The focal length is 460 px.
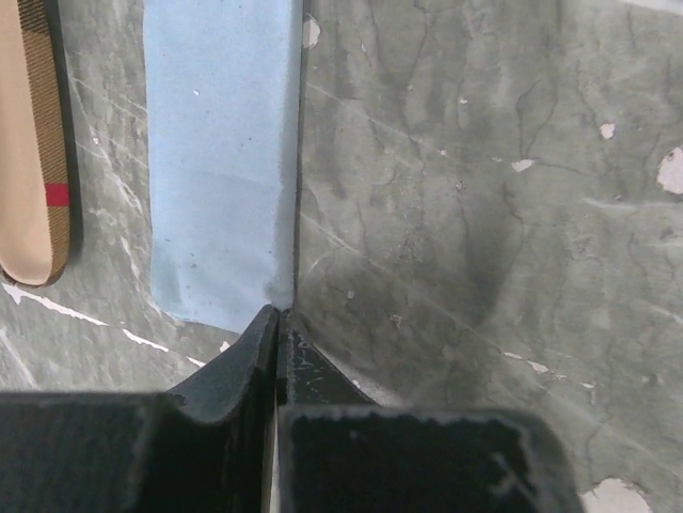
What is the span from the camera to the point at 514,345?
12.0 cm

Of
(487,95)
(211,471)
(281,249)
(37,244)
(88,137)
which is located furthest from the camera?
(37,244)

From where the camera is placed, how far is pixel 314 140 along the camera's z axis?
0.448 feet

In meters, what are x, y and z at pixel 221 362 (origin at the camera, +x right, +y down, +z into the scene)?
(-0.025, 0.022, 0.093)

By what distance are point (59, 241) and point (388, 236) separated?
14.5 centimetres

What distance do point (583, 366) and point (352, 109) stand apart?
0.09 m

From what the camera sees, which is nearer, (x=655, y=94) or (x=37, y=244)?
(x=655, y=94)

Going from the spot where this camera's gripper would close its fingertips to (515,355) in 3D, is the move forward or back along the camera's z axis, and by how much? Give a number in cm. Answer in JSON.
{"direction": "back", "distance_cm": 2.8}

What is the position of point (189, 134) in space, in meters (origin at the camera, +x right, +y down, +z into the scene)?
(-0.054, -0.043, 0.158)

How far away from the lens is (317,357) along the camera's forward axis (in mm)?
98

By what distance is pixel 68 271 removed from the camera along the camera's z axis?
21.4 cm

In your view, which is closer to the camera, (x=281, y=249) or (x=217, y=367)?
(x=217, y=367)

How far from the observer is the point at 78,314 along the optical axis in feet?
0.71

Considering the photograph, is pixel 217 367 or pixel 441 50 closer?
pixel 217 367

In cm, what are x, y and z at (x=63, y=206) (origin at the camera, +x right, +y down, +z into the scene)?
(-11.9, -2.1, 18.6)

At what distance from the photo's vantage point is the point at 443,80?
0.381 ft

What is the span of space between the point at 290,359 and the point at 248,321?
2.70 inches

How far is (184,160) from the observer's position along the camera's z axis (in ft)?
0.53

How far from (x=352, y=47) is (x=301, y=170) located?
0.121 ft

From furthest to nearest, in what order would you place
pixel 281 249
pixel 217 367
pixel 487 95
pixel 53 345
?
pixel 53 345 → pixel 281 249 → pixel 487 95 → pixel 217 367

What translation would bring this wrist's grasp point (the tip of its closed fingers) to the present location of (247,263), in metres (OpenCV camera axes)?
(-0.013, -0.016, 0.009)

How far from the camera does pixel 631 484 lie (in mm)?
113

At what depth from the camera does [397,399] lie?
13.9 centimetres

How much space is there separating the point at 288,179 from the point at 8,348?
0.24 meters

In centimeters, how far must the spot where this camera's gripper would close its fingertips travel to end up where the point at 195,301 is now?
4.4

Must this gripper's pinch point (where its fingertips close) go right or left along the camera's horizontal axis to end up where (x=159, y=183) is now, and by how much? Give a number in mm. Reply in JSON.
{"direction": "left", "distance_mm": 50}

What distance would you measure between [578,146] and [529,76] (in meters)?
0.02
